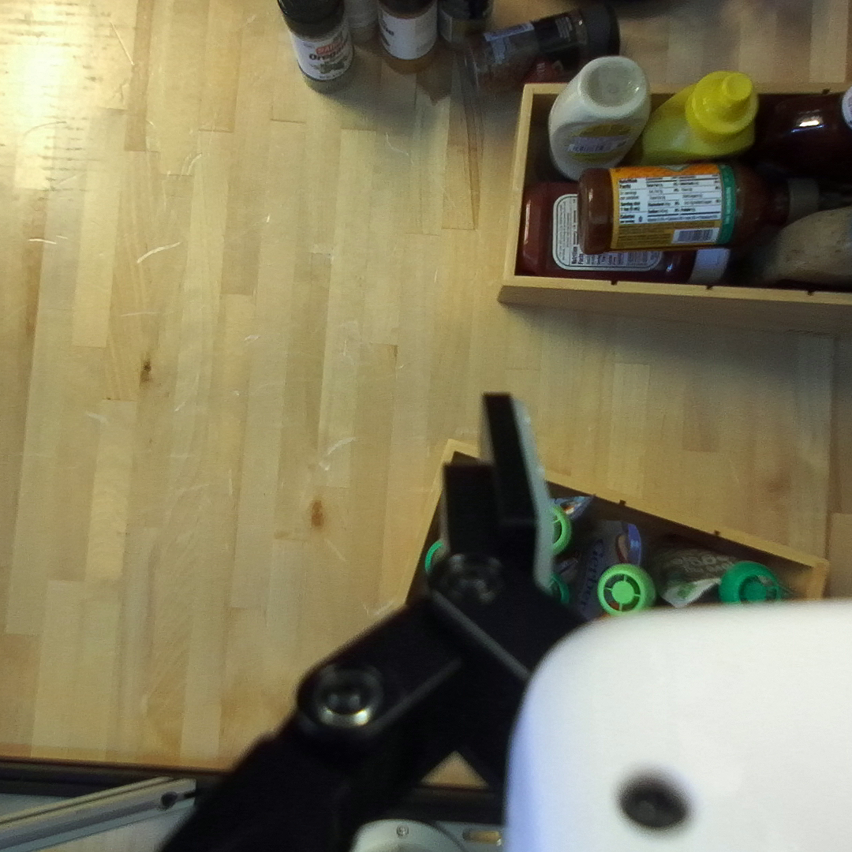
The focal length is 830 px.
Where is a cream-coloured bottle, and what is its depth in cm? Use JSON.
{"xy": [598, 117], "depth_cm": 50.4}
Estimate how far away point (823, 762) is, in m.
0.07
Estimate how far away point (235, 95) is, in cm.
65.5
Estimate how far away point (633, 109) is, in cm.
50.2
